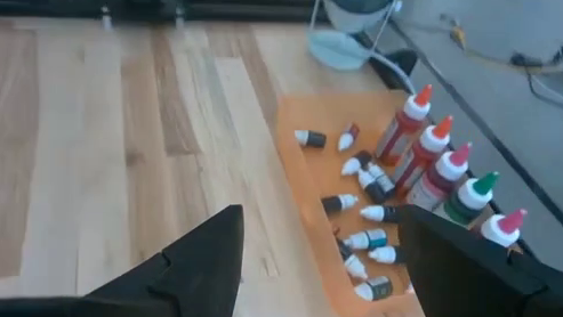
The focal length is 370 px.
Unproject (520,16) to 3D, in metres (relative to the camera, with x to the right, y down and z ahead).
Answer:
(2.063, -1.228, 3.140)

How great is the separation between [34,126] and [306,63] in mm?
388

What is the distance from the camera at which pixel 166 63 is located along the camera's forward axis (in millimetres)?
532

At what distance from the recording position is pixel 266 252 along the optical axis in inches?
14.69

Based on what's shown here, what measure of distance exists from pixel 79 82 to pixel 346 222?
375 millimetres

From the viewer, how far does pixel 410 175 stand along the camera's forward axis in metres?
0.422

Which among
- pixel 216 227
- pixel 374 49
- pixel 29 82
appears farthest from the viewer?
pixel 374 49

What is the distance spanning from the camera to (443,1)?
307.7 centimetres

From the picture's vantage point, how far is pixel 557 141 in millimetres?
2087

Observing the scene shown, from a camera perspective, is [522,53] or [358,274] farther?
[522,53]

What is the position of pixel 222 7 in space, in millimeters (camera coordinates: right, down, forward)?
(-102, -261, 639)

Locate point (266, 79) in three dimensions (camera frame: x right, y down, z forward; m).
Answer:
(-0.022, -0.119, 0.555)

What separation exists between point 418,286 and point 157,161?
14.54 inches

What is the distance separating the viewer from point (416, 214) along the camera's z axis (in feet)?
0.316

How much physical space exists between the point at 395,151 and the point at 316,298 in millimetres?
211

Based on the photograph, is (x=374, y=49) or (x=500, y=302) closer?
(x=500, y=302)

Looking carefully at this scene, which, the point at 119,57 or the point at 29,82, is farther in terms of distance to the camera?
the point at 119,57

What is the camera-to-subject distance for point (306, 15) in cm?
68.5

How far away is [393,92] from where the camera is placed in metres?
0.482

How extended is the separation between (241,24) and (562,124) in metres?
2.378

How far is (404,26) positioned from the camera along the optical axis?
266.9 centimetres

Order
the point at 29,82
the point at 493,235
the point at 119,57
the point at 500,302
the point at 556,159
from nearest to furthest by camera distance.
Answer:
1. the point at 500,302
2. the point at 493,235
3. the point at 29,82
4. the point at 119,57
5. the point at 556,159

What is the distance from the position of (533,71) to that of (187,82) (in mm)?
2872
